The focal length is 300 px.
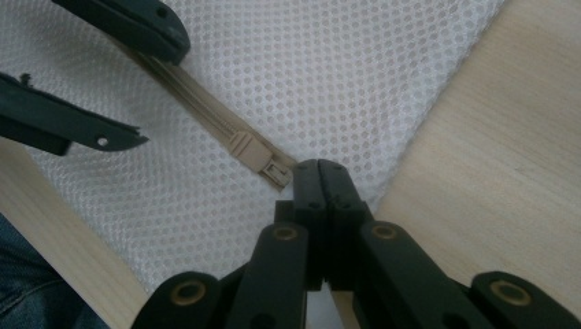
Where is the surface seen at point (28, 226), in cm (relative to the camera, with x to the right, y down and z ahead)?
(-12.3, 2.9, 13.9)

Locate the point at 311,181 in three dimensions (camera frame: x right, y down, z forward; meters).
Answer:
(0.006, 0.005, 0.085)

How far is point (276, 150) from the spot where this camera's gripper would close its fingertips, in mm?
20

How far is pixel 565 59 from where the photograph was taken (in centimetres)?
10.6

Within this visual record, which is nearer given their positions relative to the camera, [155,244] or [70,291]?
[155,244]

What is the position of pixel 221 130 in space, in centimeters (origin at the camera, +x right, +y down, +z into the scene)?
(-2.9, -1.4, 12.4)

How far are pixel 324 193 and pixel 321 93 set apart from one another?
0.05 m

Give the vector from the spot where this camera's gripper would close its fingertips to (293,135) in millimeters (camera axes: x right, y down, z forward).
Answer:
(-7, -18, 6)

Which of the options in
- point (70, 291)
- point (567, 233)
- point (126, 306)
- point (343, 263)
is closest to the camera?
point (343, 263)

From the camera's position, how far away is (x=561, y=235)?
0.10 metres

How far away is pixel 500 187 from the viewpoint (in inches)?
4.15

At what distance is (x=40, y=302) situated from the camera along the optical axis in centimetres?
20.5

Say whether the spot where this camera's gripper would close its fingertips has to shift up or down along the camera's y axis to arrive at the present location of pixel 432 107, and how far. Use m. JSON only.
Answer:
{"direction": "up", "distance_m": 0.028}

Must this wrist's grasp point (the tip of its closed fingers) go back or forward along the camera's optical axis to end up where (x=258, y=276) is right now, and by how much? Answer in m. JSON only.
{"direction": "back", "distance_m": 0.060}

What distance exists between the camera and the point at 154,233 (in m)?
0.12

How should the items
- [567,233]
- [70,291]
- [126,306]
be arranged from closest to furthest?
[567,233] → [126,306] → [70,291]

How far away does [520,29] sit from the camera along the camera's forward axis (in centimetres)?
11.0

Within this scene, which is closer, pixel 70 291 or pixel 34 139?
pixel 34 139

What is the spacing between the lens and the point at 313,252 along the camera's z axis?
0.237 feet

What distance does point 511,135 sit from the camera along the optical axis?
4.20 inches

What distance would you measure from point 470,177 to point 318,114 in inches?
2.38

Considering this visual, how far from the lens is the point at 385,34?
0.12m

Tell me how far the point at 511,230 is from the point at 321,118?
0.08 m

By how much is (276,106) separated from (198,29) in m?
0.05

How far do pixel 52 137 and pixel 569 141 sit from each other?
0.560ft

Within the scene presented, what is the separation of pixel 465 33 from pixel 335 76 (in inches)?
1.96

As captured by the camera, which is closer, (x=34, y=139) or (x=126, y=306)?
(x=34, y=139)
